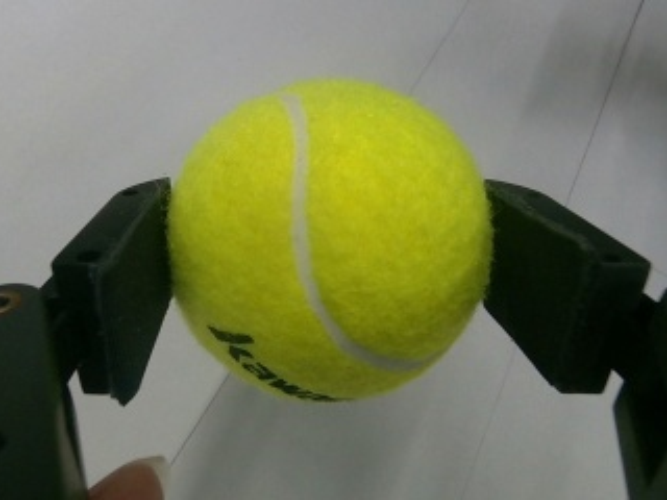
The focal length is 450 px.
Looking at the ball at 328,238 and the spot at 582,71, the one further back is the spot at 582,71.
